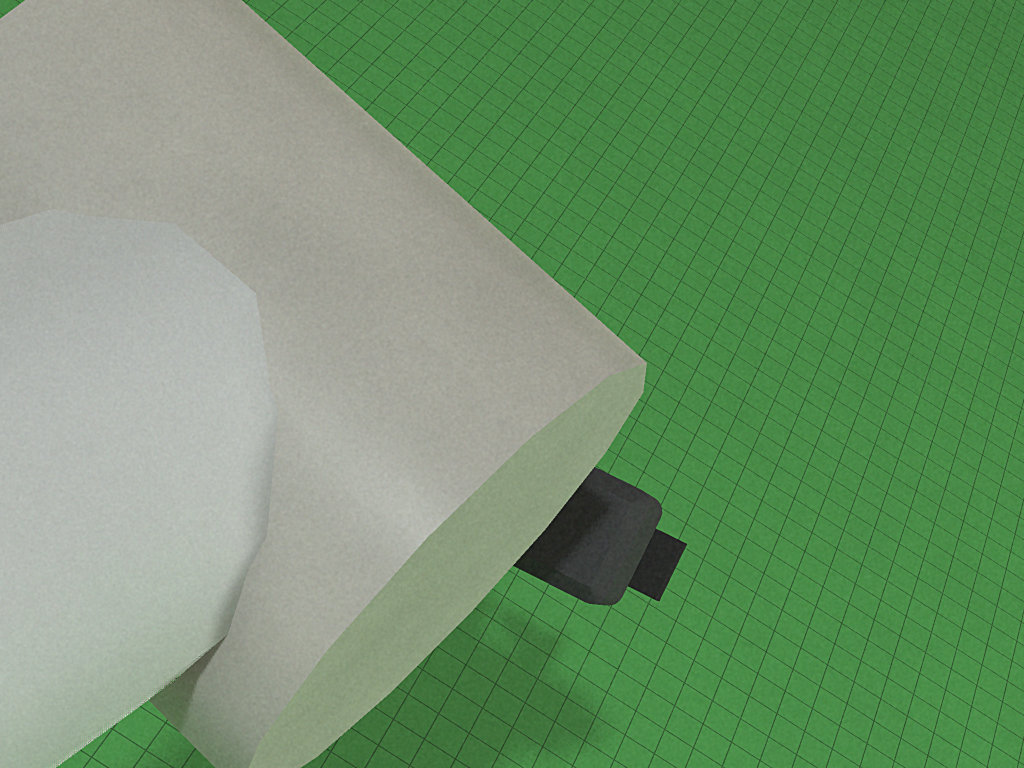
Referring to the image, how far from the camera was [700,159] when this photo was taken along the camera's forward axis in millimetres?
1272

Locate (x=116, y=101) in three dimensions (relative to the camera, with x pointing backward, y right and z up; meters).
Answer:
(-0.280, -0.059, 0.042)

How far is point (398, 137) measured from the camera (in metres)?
1.15

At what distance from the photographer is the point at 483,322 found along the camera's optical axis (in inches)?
10.94

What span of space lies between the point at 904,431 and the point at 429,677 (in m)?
0.41

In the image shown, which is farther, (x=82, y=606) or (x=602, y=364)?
(x=602, y=364)

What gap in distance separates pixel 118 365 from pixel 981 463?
1003 millimetres

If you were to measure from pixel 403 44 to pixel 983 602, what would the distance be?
50.9 cm

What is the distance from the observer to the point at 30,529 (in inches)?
8.71

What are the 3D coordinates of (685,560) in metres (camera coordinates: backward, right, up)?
(-1.015, 0.095, -0.096)

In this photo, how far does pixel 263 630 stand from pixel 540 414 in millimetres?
50

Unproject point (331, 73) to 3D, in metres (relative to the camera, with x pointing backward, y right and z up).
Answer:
(-1.164, -0.113, 0.194)

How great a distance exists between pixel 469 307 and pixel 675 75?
1.08 meters

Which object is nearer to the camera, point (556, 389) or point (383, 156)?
point (556, 389)

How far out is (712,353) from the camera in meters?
1.14

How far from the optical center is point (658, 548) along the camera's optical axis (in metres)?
0.45

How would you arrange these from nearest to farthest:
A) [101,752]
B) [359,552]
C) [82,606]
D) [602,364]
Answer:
[82,606] → [359,552] → [602,364] → [101,752]

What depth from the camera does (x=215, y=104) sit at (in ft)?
0.94

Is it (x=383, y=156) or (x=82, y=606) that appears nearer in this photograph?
(x=82, y=606)

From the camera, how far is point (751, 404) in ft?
3.69

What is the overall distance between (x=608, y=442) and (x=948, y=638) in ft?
2.55

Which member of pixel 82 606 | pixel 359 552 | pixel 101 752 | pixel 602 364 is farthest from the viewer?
pixel 101 752

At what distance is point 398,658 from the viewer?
0.32 metres
